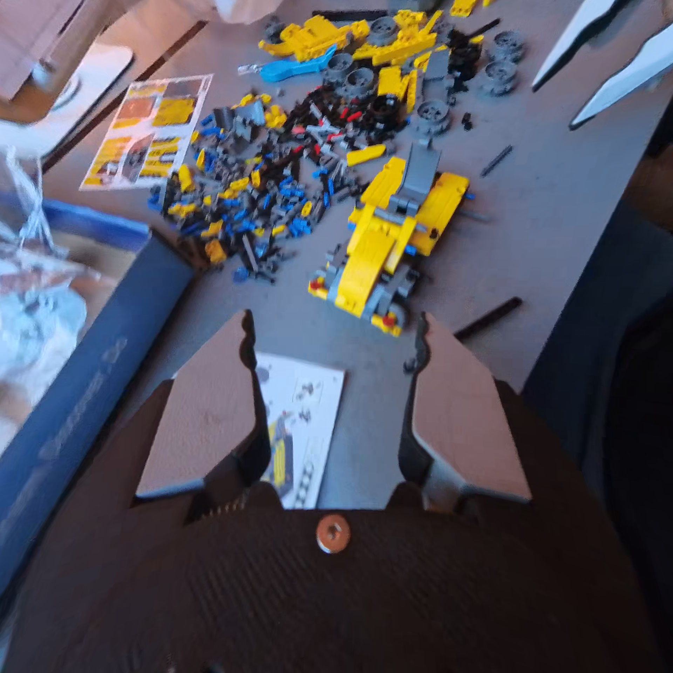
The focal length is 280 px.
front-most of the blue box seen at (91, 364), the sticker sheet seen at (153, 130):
the blue box
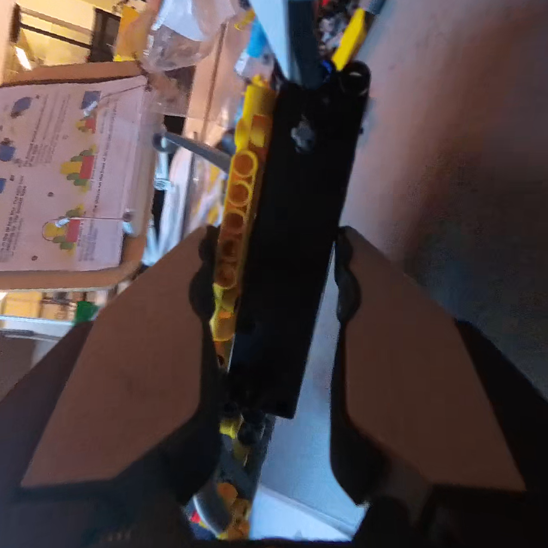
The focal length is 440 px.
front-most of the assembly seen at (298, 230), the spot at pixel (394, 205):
the assembly seen at (298, 230)
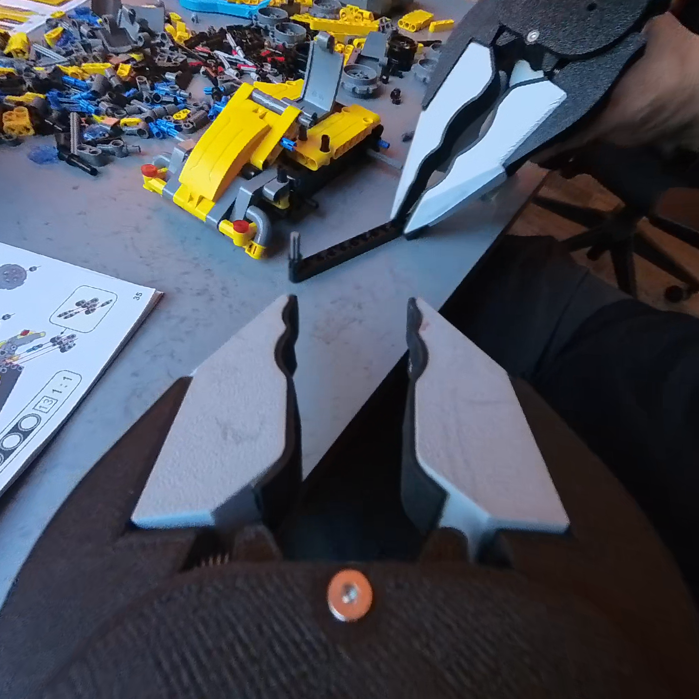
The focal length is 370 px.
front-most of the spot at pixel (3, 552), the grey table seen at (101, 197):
the spot at pixel (3, 552)
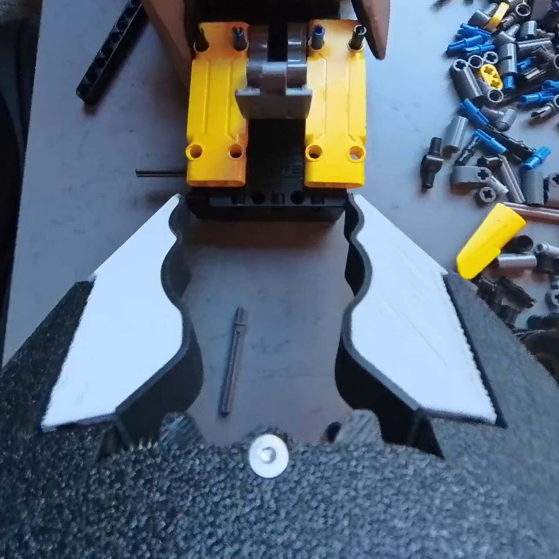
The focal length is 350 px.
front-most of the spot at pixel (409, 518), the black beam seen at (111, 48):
the spot at pixel (409, 518)
